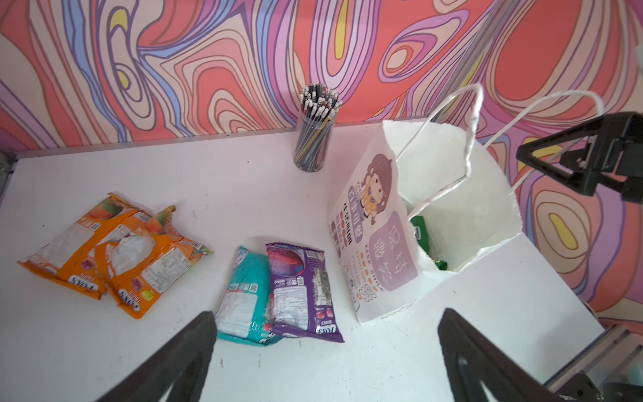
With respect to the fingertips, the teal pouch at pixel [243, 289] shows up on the left side of the frame.
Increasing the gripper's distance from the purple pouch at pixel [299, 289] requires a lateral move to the right.
